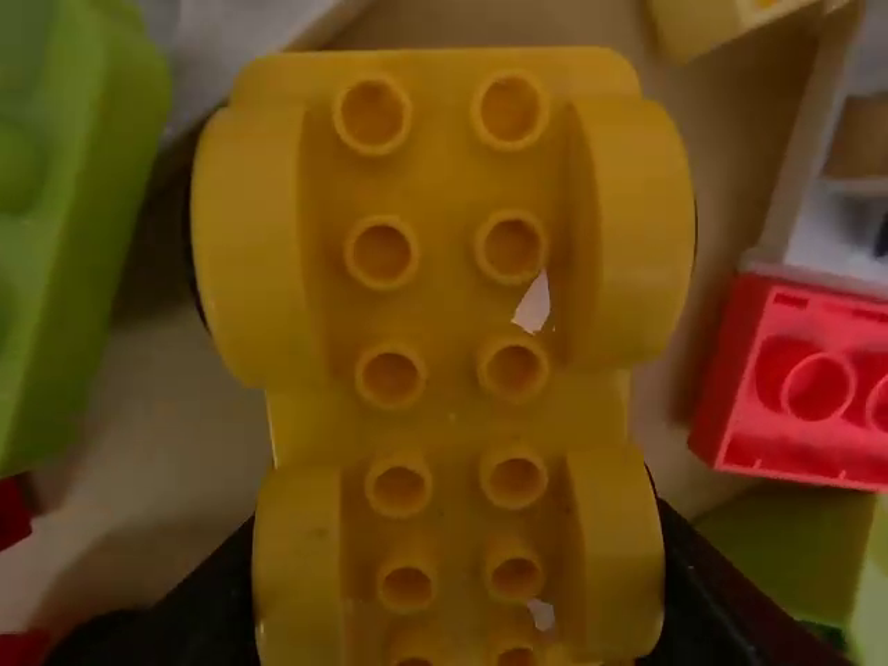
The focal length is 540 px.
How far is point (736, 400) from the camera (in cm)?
9.1
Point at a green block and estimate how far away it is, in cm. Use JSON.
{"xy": [83, 236], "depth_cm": 5.6}
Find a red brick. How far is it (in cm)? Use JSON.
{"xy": [798, 382], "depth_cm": 9.5}
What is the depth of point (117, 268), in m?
0.064
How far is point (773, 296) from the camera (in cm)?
8.8
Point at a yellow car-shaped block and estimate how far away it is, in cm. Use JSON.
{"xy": [444, 312], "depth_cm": 6.8}
